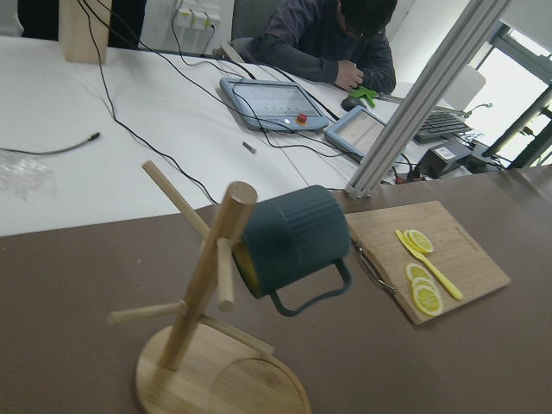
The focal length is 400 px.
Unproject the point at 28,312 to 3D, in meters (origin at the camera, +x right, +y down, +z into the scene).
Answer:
(-0.286, 0.119, 0.462)

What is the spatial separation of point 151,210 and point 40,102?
0.365m

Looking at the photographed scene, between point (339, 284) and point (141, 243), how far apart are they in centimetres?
32.8

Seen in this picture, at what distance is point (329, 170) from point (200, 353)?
0.723m

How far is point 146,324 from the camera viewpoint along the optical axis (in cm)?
50.5

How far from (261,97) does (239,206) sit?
0.969 metres

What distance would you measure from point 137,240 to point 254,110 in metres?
0.640

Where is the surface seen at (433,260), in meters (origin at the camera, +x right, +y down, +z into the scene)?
(0.312, 0.103, 0.799)

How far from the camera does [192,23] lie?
8.100 feet

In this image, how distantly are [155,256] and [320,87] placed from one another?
3.595 feet

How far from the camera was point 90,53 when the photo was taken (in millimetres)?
1016

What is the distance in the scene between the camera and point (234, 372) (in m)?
0.498

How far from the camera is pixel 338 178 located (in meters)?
1.105

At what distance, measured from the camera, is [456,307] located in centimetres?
75.5

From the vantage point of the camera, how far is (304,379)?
533 millimetres

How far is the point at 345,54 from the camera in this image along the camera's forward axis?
64.72 inches

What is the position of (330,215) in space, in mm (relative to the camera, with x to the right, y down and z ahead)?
(48, 5, 354)

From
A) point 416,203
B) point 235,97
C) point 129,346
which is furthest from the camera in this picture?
point 235,97

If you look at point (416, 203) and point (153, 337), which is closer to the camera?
point (153, 337)

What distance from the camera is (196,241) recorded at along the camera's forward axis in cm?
62.9

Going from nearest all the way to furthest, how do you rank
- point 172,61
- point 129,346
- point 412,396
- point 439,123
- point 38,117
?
point 129,346 → point 412,396 → point 38,117 → point 172,61 → point 439,123

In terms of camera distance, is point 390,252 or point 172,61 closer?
point 390,252
